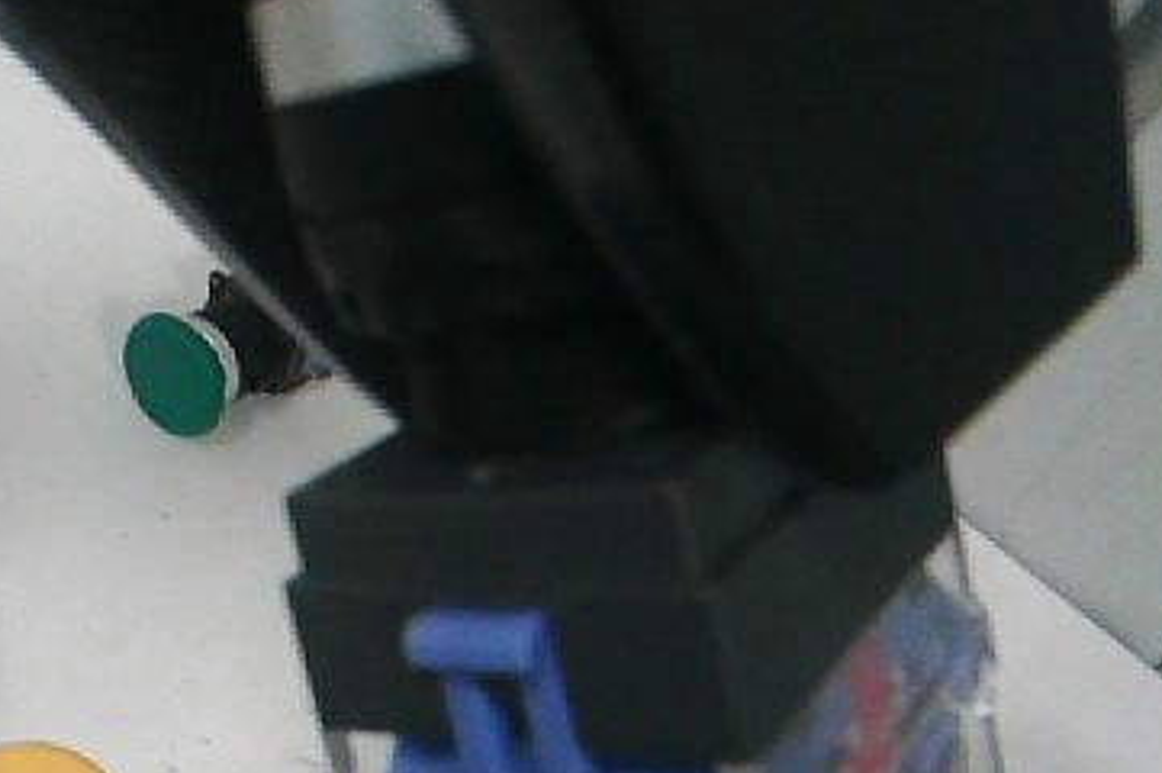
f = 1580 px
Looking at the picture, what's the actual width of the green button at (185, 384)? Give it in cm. 3.7 centimetres
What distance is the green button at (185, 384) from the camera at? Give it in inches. 18.3 inches
